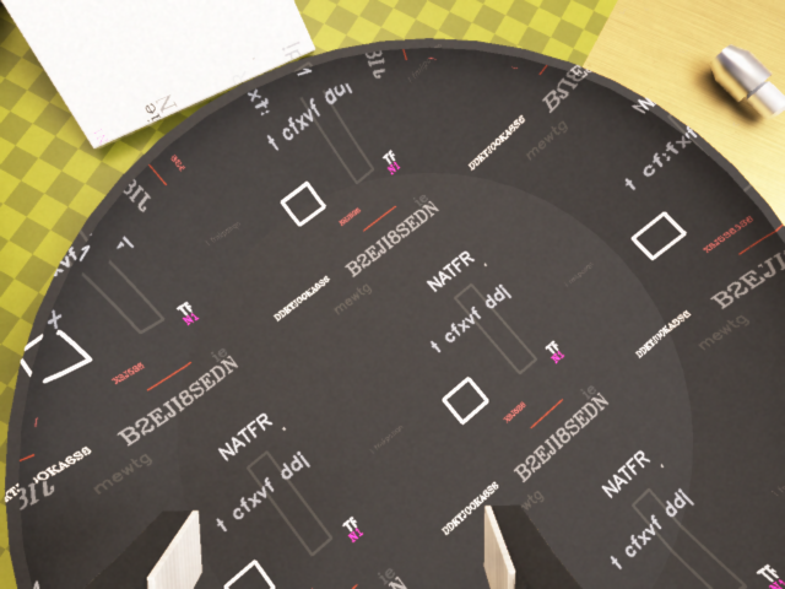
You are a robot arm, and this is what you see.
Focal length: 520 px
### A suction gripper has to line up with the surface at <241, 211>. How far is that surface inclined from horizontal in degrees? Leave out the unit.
29

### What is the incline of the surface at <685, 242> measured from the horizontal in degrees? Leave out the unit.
32

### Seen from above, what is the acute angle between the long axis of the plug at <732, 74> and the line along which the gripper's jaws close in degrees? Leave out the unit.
52

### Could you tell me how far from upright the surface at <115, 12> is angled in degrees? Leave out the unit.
60

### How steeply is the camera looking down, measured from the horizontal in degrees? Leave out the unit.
77

